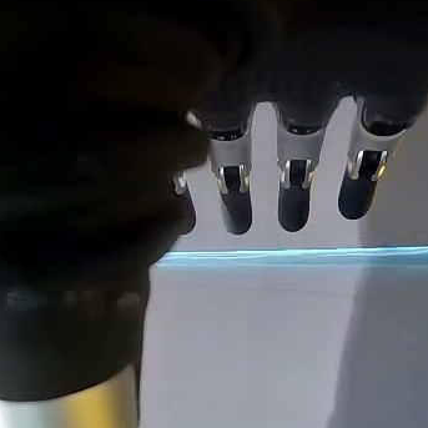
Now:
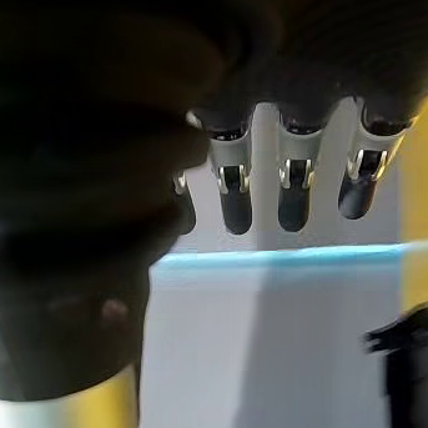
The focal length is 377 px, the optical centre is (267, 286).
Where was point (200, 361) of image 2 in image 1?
[295, 358]
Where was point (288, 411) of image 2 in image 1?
[389, 420]
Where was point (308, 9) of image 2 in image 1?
on the gripper
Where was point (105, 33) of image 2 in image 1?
on the gripper
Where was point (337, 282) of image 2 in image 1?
out of view
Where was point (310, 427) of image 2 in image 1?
out of view
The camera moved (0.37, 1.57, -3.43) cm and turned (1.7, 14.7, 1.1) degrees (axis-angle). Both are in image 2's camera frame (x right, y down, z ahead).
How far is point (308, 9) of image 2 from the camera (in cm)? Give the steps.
Match in image 1: it moves with the camera, so can't triangulate
Depth: about 6.5 cm
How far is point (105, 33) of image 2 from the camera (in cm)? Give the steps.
Match in image 1: it moves with the camera, so can't triangulate
Depth: about 4.7 cm
